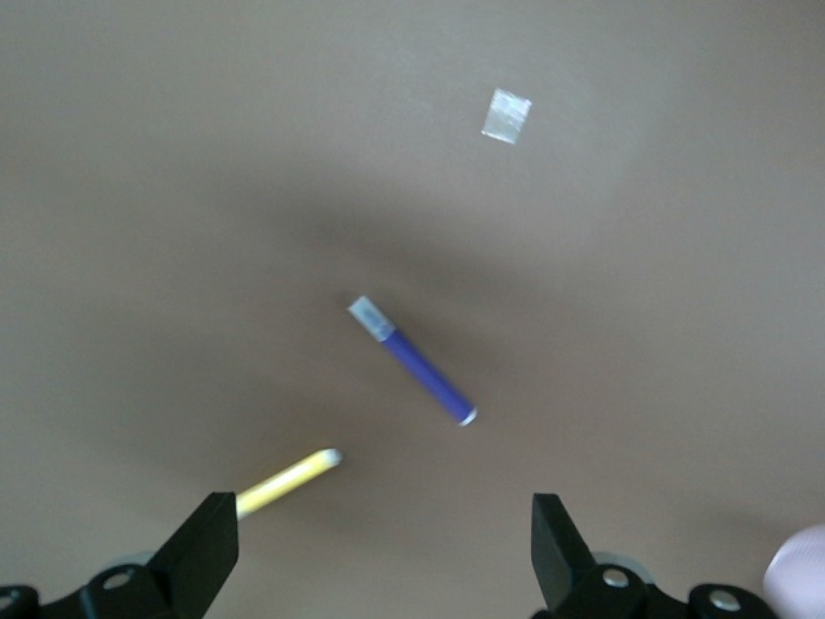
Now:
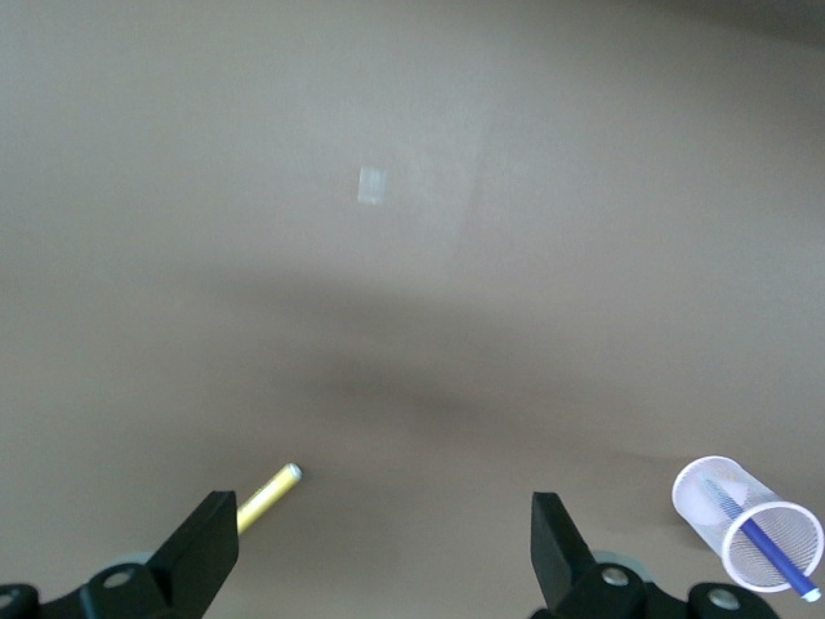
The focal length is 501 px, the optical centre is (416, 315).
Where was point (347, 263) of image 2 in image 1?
[450, 216]
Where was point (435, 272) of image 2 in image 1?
[560, 249]
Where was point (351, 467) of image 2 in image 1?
[400, 461]
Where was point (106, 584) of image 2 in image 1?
on the gripper
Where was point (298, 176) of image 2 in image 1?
[409, 84]
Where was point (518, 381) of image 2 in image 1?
[627, 400]
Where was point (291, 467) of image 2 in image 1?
[329, 452]
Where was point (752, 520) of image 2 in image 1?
out of view
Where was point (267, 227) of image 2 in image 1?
[354, 148]
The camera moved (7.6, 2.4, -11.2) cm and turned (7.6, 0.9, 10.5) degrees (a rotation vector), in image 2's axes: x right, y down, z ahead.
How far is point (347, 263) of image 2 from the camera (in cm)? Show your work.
Same point in image 1: (450, 216)
Lens distortion: small
Without the rotation = (450, 216) rotated by (-7.6, -0.9, -10.5) degrees = (429, 280)
Disparity in x = 429 - 347 = 82 px
Pixels from centre = 429 - 416 = 13 px
Depth = (focal length × move right - pixels from centre × move ahead) / disparity = (501 × 7.6 - 13 × (-11.2)) / 82 = (3807.6 - (-145.6)) / 82 = 3953.2 / 82 = 48.2 cm
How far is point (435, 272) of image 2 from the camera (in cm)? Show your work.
Same point in image 1: (560, 249)
Lens distortion: small
Without the rotation = (560, 249) rotated by (-7.6, -0.9, -10.5) degrees = (542, 292)
Disparity in x = 542 - 435 = 107 px
Pixels from centre = 542 - 416 = 126 px
Depth = (focal length × move right - pixels from centre × move ahead) / disparity = (501 × 7.6 - 126 × (-11.2)) / 107 = (3807.6 - (-1411.2)) / 107 = 5218.8 / 107 = 48.8 cm
